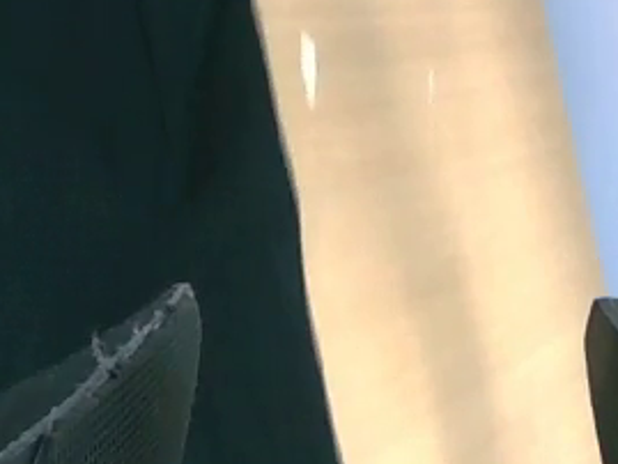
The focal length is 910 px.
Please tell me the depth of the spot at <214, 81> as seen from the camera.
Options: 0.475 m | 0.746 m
0.475 m
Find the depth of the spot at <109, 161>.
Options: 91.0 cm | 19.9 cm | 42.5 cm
42.5 cm
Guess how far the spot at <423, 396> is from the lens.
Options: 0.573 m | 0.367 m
0.573 m
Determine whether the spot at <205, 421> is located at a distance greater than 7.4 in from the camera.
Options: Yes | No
Yes
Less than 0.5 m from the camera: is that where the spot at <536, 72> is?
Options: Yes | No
No
